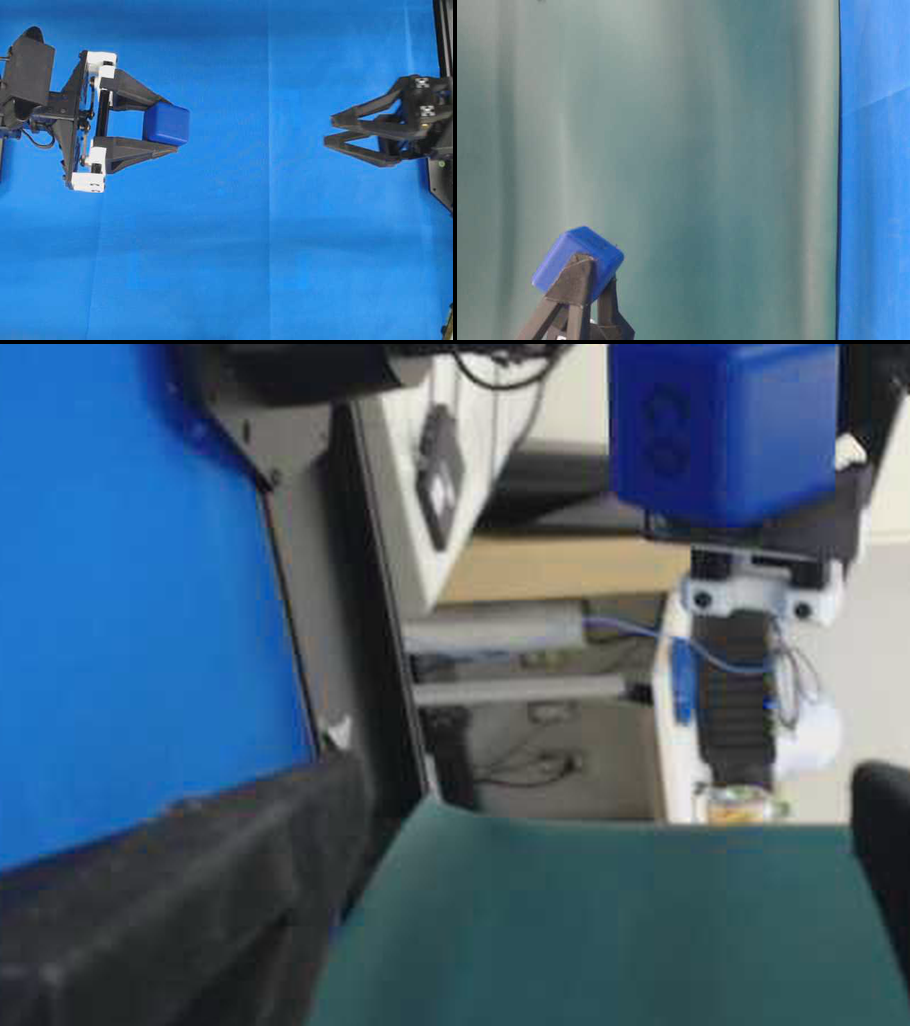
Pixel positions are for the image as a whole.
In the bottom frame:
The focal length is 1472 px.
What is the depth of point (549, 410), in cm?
259.8
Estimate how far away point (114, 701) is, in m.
0.618
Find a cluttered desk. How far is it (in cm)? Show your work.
Pixel: (528, 571)
Edges: (560, 536), (563, 599)
Apparent size = √((563 - 560)² + (599 - 536)²) = 63 px
Real size ≈ 11.0 cm
Depth = focal length · real size / apparent size = 1472 · 11.0 / 63 = 257.0 cm
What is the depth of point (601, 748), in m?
3.148
